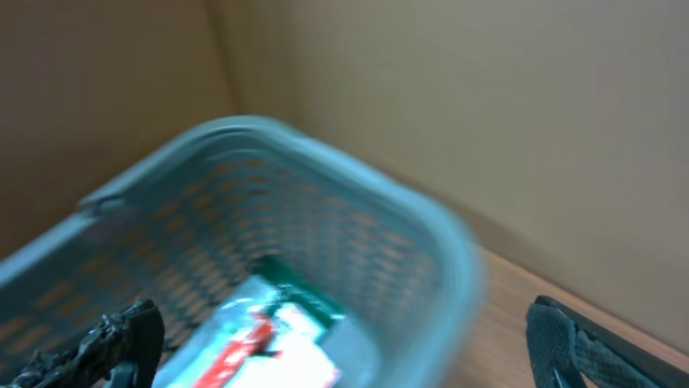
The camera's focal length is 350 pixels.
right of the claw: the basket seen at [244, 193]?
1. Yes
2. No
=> 2.
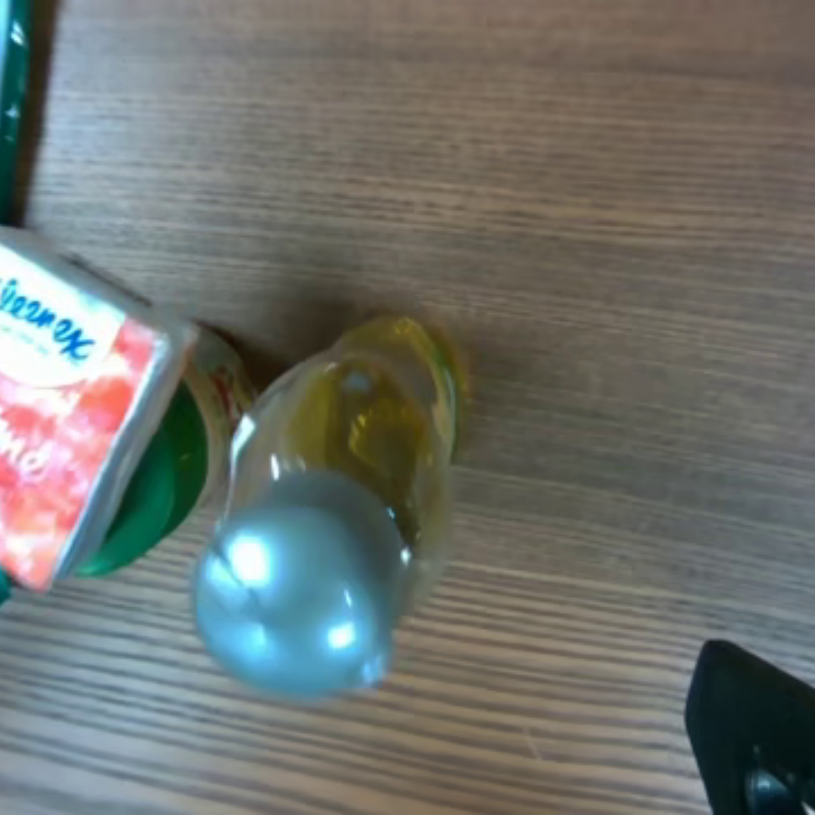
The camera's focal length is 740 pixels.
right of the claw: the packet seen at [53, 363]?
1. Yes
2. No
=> 2.
